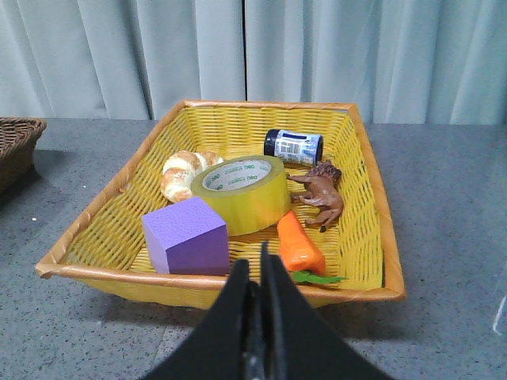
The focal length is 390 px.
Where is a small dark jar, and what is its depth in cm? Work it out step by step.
Pixel: (294, 147)
Endpoints: (263, 143), (322, 151)
Span in pixels = sqrt((322 - 263)^2 + (151 - 143)^2) = 60 px
Real span: about 8.4 cm
Depth = focal length * real span / span in pixels = 390 * 8.4 / 60 = 54.6 cm
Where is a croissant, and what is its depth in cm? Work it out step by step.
Pixel: (183, 173)
Endpoints: (163, 196), (201, 152)
Span in pixels = sqrt((201 - 163)^2 + (196 - 152)^2) = 58 px
Real span: about 7.8 cm
Depth = focal length * real span / span in pixels = 390 * 7.8 / 58 = 52.4 cm
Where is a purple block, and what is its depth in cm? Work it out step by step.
Pixel: (186, 235)
Endpoints: (148, 248), (227, 232)
Span in pixels = sqrt((227 - 148)^2 + (248 - 232)^2) = 81 px
Real span: about 7.7 cm
Depth = focal length * real span / span in pixels = 390 * 7.7 / 81 = 37.1 cm
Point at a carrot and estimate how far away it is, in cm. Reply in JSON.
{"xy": [299, 243], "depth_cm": 35.8}
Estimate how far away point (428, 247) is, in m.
0.429
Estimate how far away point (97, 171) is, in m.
0.595
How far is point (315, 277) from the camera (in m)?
0.318
